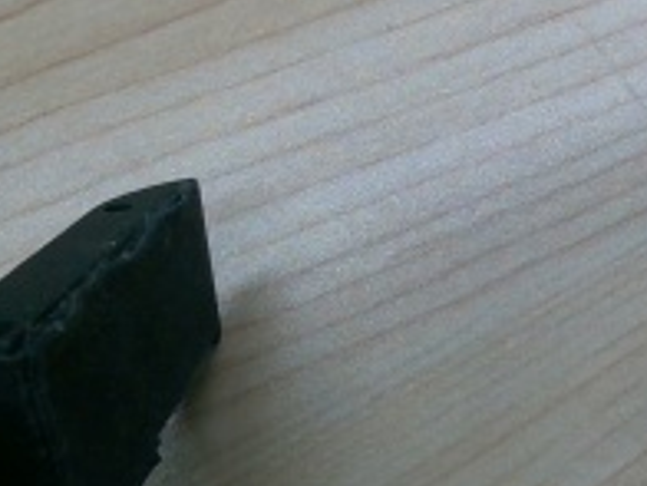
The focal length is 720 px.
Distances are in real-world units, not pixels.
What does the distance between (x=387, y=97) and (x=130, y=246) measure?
0.051m

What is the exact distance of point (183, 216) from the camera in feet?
0.286

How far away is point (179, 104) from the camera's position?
0.119 meters

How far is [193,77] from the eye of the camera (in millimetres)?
120

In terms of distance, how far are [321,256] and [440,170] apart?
2.2 cm

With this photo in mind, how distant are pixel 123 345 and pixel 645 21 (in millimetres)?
93

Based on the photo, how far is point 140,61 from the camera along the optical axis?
0.123 metres

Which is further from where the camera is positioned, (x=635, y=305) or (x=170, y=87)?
(x=170, y=87)

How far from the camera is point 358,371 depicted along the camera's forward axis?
0.097 meters

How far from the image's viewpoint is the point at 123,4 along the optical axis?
12.9cm

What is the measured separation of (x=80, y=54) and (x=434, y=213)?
0.065m

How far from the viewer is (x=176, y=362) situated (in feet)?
0.280

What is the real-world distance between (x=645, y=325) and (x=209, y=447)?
0.060 meters

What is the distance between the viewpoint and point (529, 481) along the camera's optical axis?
87 millimetres

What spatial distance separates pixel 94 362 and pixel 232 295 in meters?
0.035

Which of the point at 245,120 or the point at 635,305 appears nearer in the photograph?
the point at 635,305

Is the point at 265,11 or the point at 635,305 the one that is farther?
the point at 265,11

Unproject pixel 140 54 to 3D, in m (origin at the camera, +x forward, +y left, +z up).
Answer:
(0.124, 0.029, 0.031)

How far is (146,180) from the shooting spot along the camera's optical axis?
4.50 inches

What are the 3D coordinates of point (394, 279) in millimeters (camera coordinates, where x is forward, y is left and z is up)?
(101, -10, -5)

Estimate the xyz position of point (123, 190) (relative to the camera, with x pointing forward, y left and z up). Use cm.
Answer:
(11.4, 2.9, 0.8)
